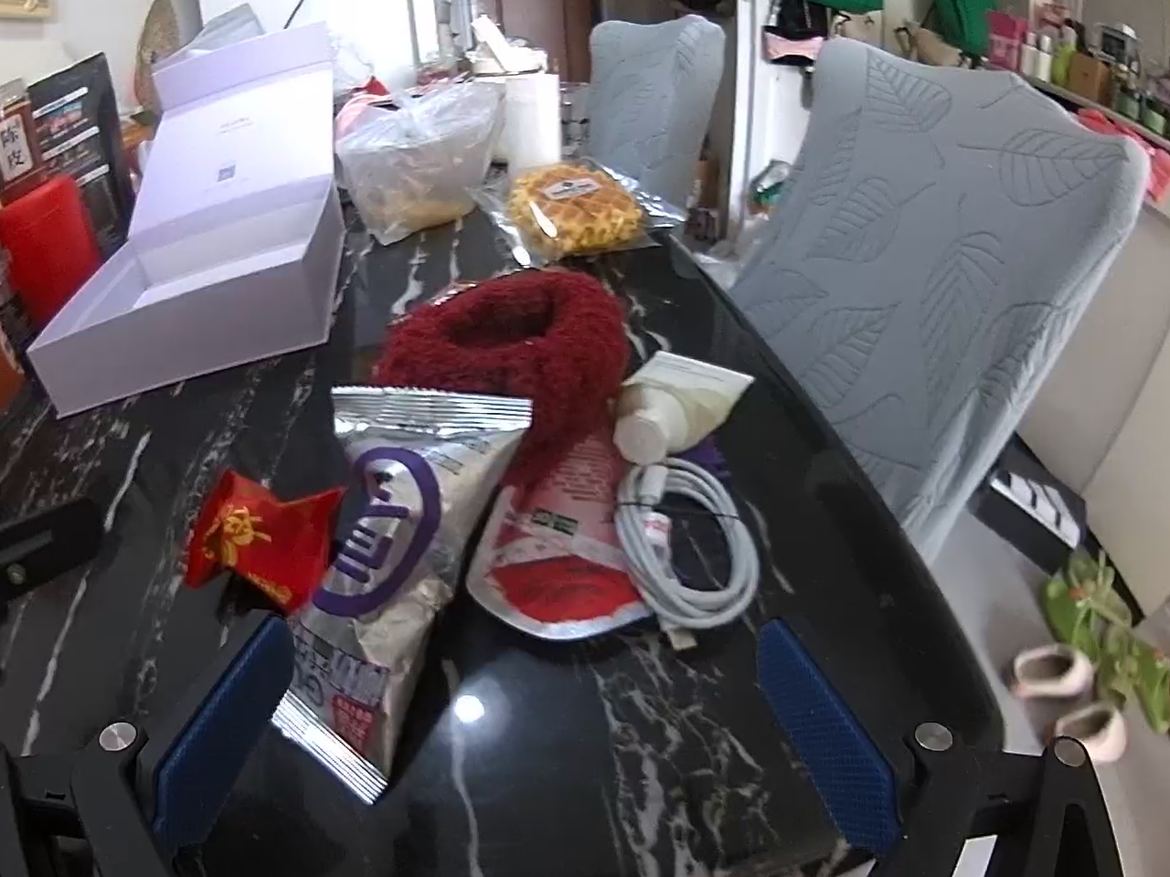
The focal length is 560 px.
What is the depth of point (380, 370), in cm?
19.0
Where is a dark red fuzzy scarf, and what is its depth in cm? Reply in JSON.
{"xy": [560, 363], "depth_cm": 18.1}
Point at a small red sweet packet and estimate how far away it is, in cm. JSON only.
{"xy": [265, 540], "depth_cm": 18.2}
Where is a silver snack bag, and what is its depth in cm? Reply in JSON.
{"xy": [428, 453], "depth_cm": 15.8}
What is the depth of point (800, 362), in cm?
52.8
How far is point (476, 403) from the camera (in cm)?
17.1
